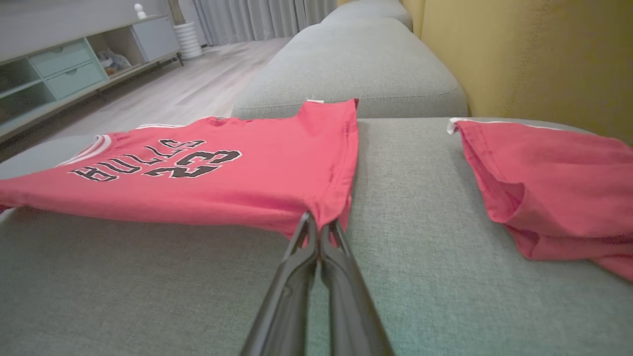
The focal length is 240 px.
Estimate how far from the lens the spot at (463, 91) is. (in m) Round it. approx. 0.54 m
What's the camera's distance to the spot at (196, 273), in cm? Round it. approx. 17 cm
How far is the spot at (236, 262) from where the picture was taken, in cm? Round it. approx. 18 cm
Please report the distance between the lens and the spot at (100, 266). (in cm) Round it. approx. 19 cm
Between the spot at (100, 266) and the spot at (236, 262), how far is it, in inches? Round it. approx. 5 in
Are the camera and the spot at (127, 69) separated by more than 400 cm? nope
